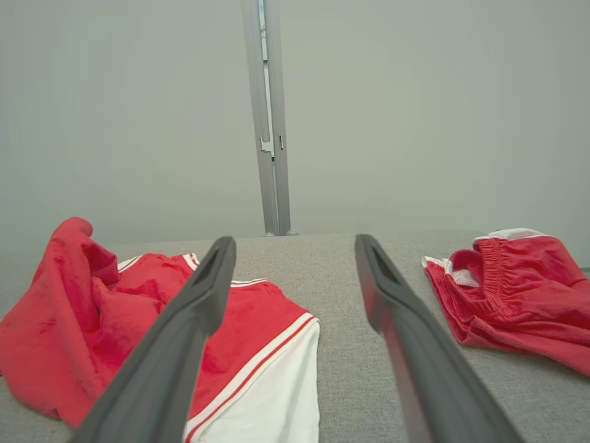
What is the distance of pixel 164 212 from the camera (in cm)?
81.6

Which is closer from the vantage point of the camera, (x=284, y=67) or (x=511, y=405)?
(x=511, y=405)

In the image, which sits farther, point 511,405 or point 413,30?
point 413,30

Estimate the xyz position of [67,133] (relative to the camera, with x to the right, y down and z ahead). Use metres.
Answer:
(-0.579, -0.224, 0.732)

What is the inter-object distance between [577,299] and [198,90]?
75.2 centimetres

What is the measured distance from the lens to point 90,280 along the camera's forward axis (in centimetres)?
31.1

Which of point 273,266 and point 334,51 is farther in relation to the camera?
point 334,51

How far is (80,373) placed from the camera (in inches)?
9.16

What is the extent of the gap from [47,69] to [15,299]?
60.2 cm

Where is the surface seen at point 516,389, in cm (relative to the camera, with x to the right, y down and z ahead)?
(18.1, 13.7, 24.7)

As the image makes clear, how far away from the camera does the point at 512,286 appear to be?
1.037ft

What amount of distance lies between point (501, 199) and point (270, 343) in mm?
812

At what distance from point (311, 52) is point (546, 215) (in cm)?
77.0

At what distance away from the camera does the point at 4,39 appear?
0.646 meters

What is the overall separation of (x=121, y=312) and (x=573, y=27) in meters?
1.029

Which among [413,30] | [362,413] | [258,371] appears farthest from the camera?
[413,30]

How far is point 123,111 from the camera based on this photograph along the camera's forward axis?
717 millimetres

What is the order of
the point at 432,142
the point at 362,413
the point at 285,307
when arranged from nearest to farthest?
the point at 362,413
the point at 285,307
the point at 432,142

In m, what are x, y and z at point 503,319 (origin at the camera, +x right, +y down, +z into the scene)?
(0.191, 0.090, 0.281)

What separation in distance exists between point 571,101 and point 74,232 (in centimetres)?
105.0

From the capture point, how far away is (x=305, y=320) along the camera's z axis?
1.006 feet

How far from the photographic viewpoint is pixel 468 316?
0.309 m

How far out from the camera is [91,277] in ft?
1.052
